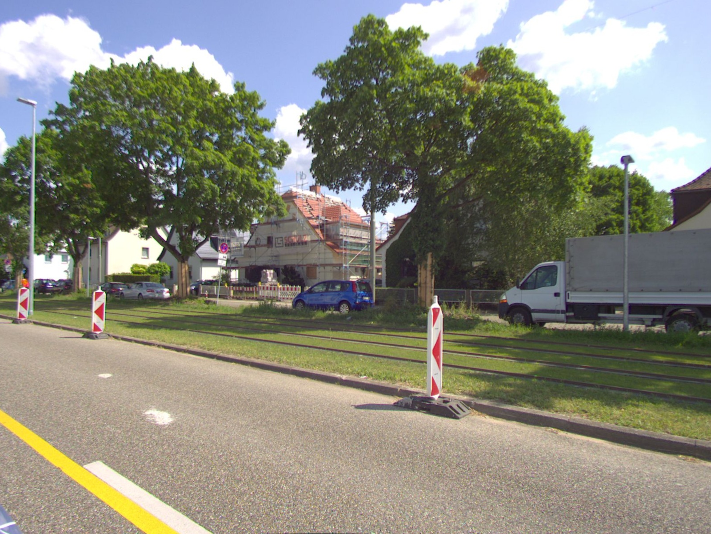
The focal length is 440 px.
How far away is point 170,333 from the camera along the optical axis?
12.1m

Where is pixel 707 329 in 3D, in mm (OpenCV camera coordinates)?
(9051, 1553, 12192)

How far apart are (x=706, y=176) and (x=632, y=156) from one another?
17.8 meters

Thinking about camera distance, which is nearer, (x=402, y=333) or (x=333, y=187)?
(x=402, y=333)

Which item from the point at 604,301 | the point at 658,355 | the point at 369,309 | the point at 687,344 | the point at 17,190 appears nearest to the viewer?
the point at 658,355

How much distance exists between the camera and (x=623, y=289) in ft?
42.4

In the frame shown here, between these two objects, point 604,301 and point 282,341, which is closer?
point 282,341

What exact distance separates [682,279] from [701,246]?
91cm

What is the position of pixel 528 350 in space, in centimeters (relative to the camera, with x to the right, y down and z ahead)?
(370, 175, 991)

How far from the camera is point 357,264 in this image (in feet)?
131

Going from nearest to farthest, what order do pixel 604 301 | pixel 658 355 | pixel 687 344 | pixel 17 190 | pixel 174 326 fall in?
pixel 658 355, pixel 687 344, pixel 604 301, pixel 174 326, pixel 17 190

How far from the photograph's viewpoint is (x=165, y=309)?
23524 millimetres

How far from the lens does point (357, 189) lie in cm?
1944

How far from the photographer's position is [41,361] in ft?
24.5

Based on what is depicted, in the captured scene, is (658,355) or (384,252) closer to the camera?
(658,355)

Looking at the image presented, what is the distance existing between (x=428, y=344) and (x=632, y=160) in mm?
7282

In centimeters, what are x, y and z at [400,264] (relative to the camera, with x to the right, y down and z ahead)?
(328, -14, 3321)

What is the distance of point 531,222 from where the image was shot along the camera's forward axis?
21.3 m

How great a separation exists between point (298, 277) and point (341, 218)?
638 centimetres

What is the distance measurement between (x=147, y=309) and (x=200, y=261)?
26513 millimetres

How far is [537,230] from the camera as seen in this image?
68.5 feet

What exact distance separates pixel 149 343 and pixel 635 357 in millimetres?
10240

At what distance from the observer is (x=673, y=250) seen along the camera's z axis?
1235 cm
